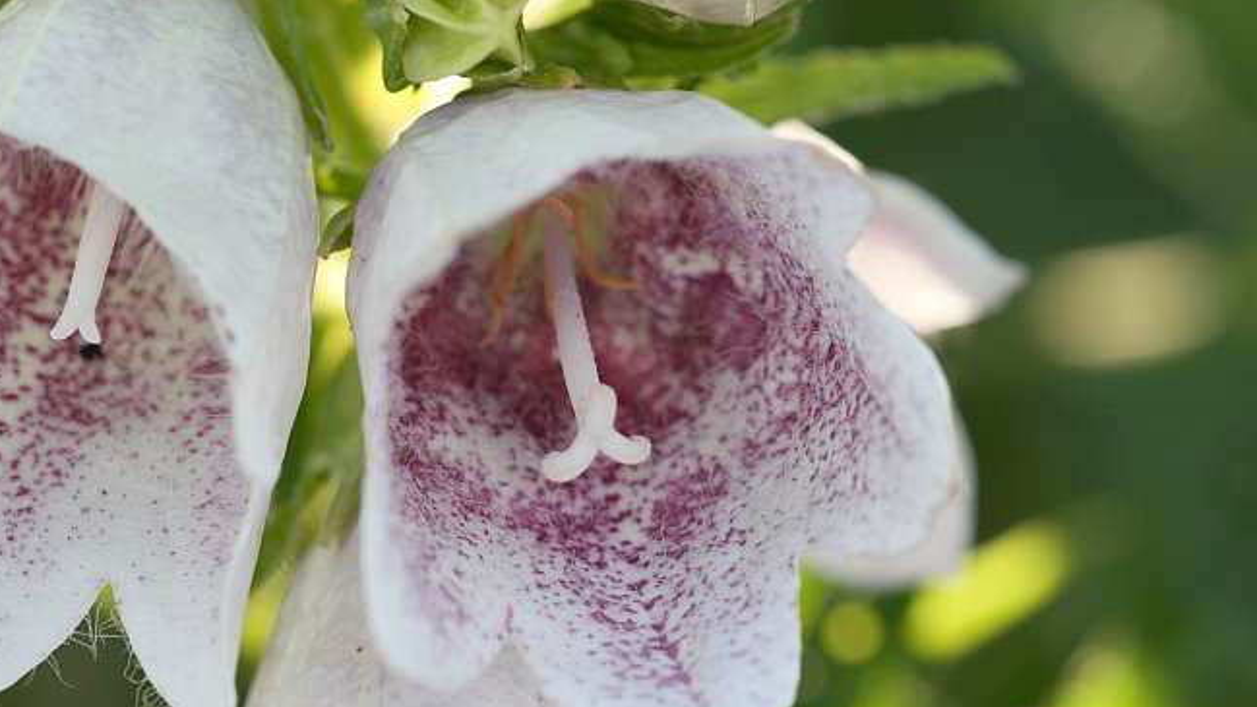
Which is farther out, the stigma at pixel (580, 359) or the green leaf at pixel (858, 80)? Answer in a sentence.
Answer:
Of the stigma at pixel (580, 359) and the green leaf at pixel (858, 80), the one with the larger depth is the green leaf.
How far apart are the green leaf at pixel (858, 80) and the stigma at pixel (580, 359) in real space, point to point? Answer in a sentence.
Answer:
The distance separating the green leaf at pixel (858, 80) and the stigma at pixel (580, 359) is roughly 3.8 cm.
